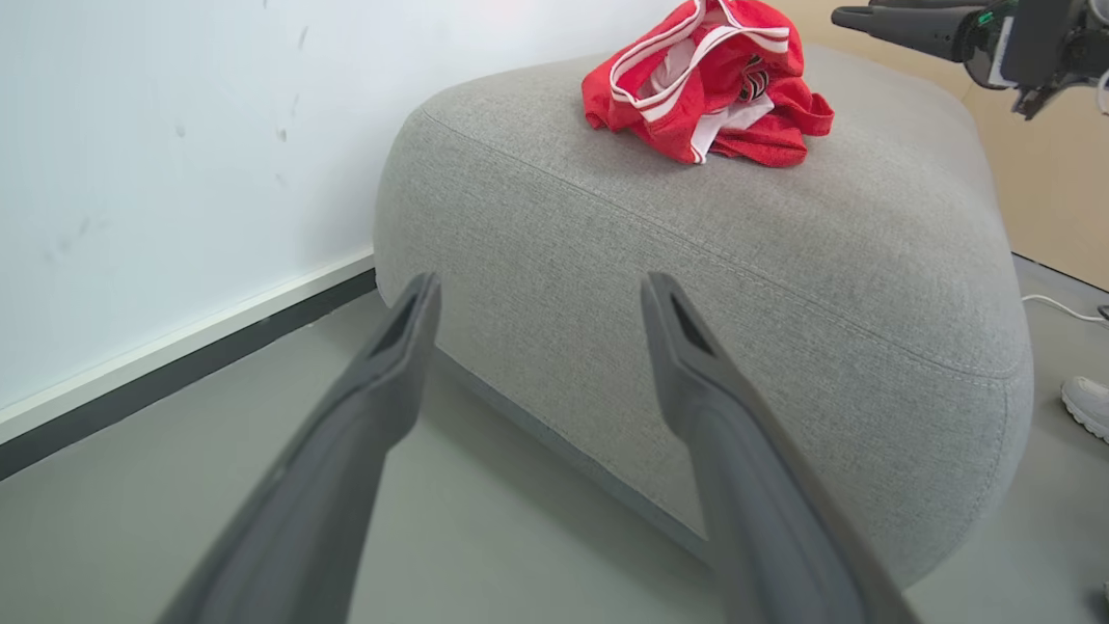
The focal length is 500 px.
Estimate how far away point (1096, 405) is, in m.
0.722
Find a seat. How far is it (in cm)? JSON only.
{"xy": [754, 293], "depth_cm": 33.0}
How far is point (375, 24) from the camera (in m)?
0.527
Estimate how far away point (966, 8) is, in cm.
25.0
